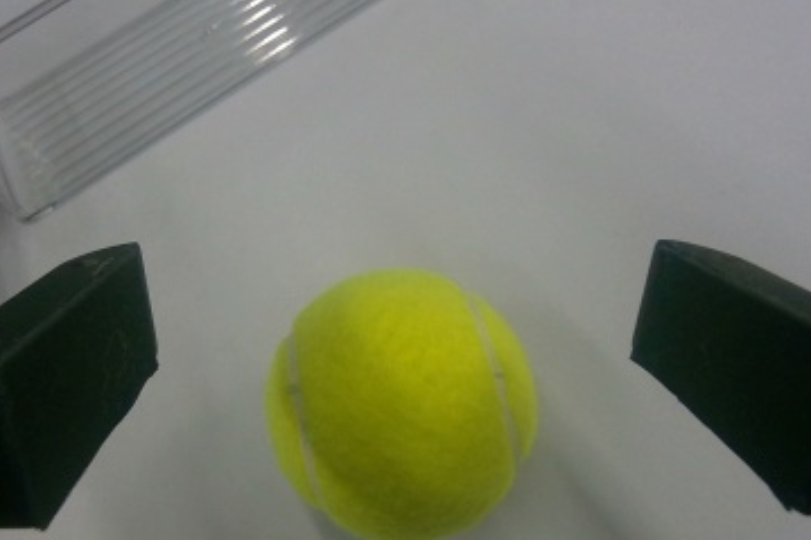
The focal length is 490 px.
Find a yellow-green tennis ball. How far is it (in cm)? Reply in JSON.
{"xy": [400, 392], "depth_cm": 9.7}
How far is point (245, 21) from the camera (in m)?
0.26
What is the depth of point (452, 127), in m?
0.20
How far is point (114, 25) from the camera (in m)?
0.28
